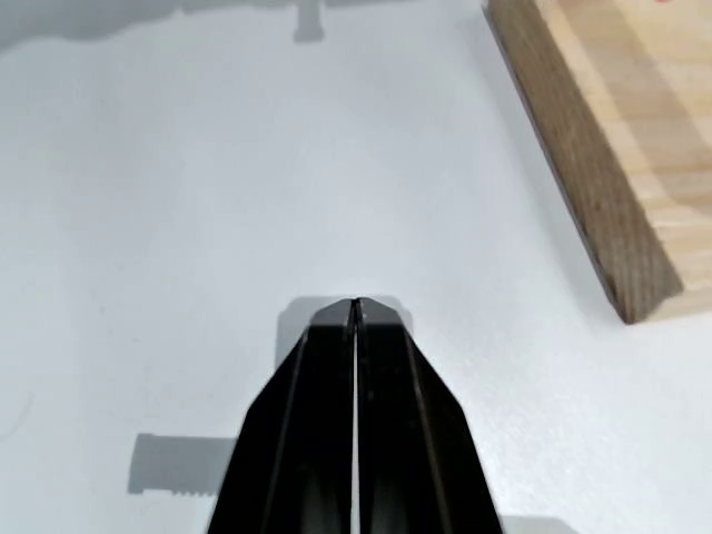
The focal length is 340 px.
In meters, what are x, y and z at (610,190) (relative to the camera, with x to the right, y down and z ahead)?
(0.069, -0.026, 0.092)

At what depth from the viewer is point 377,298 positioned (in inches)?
4.26

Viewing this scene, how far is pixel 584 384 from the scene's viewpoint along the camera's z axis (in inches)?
3.67

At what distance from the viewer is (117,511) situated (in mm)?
94

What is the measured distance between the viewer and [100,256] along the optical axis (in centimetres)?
12.4

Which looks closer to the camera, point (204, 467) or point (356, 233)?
point (204, 467)

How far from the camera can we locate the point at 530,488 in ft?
0.283

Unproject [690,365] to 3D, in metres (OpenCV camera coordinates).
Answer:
(0.091, 0.021, 0.091)

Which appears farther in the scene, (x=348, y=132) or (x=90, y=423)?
(x=348, y=132)

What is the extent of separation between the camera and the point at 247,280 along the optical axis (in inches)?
4.52

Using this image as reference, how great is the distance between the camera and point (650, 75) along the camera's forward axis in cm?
9.6

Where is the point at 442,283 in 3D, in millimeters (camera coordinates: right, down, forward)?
(27, -1, 108)

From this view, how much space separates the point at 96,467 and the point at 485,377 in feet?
0.383

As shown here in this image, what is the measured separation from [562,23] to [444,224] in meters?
0.072

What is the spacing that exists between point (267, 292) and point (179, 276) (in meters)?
0.033

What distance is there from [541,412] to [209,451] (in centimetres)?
9.4

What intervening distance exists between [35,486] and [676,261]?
0.183 meters

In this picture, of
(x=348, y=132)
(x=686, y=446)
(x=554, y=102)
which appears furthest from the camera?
(x=348, y=132)

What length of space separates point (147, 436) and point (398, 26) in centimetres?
18.4

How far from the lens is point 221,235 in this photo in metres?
0.122

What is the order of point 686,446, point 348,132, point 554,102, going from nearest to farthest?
point 686,446, point 554,102, point 348,132

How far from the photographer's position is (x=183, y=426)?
0.101 metres
